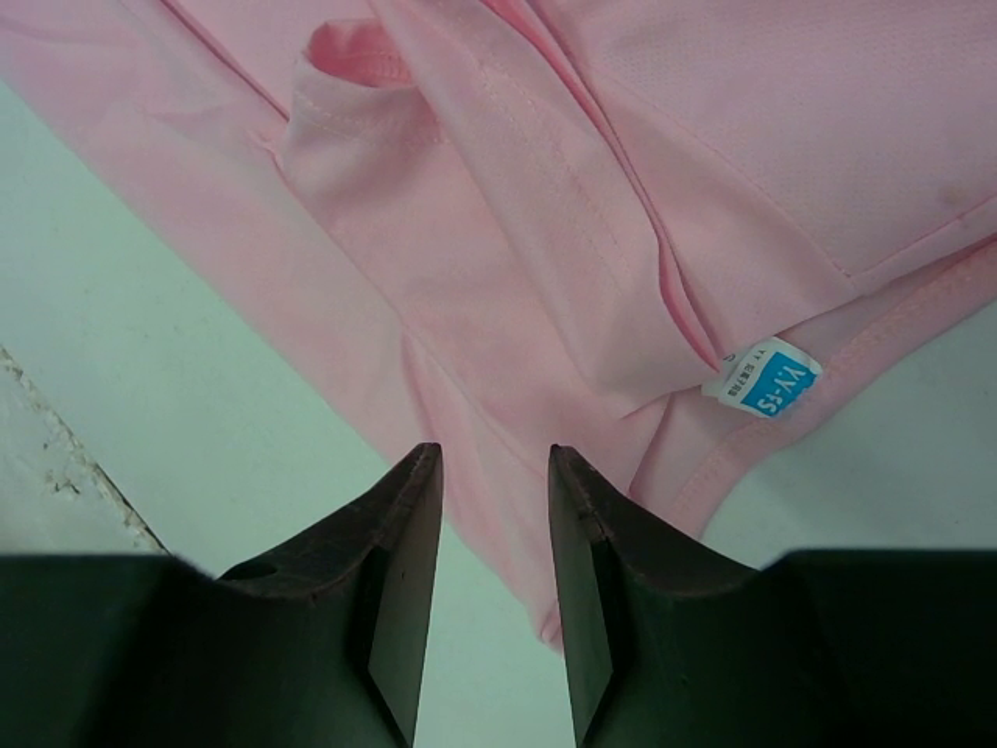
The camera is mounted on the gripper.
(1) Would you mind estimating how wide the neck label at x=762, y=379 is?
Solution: 2.2 cm
